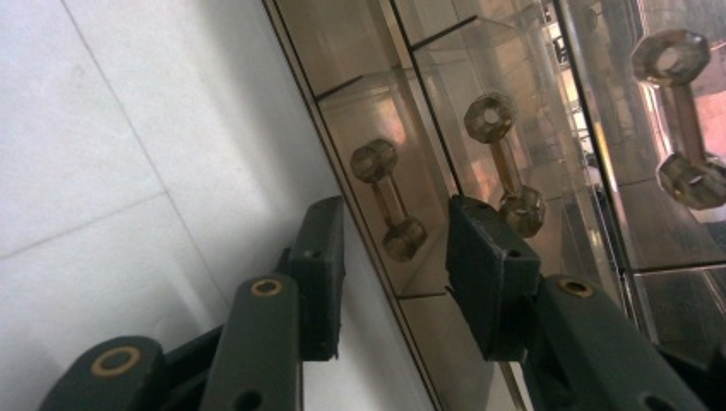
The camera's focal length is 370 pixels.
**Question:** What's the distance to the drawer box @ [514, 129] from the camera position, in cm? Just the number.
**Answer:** 9.1

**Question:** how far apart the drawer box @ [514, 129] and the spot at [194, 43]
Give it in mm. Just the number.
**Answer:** 80

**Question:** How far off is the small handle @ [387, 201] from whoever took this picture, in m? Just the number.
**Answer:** 0.112

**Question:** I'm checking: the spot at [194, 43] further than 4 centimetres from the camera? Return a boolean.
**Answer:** true

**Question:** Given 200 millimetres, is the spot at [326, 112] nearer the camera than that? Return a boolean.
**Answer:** true

